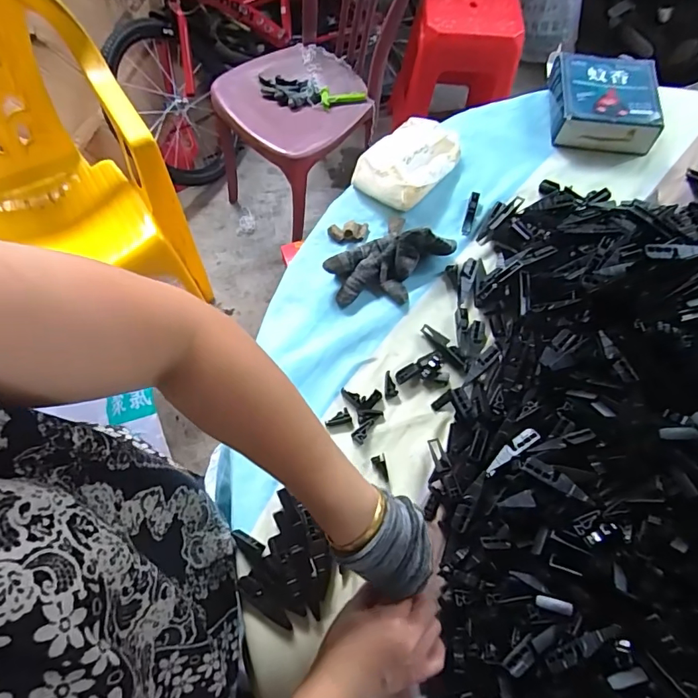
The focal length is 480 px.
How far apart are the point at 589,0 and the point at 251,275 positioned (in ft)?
6.154

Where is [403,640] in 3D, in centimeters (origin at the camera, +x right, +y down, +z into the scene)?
(4.4, 23.2, 38.2)

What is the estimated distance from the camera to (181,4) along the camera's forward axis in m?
1.648

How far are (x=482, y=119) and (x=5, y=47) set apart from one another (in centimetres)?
110.6

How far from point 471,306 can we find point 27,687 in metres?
0.533

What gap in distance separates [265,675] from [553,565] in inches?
11.08

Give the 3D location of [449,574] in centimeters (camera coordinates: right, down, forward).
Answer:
(9.8, 22.0, 46.7)

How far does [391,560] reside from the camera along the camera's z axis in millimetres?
383

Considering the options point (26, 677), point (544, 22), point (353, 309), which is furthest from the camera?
point (544, 22)

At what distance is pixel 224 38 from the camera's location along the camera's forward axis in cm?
211.6

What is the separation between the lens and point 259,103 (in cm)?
135.2

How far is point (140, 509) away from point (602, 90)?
0.813 meters

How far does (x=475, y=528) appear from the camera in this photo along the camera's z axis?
0.475 m

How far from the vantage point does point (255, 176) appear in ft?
6.067

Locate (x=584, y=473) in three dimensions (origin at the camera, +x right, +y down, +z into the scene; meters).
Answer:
(0.222, 0.118, 0.453)

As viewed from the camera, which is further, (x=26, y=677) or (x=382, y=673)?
(x=382, y=673)

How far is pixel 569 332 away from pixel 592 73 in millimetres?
464

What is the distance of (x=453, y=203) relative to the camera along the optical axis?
0.675 m

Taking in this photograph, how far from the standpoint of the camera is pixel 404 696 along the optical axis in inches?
17.10

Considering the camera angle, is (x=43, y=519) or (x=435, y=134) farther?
(x=435, y=134)

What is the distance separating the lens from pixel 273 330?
0.587m

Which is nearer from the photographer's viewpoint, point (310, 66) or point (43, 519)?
point (43, 519)

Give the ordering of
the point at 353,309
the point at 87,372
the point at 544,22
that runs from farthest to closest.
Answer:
the point at 544,22 > the point at 353,309 > the point at 87,372
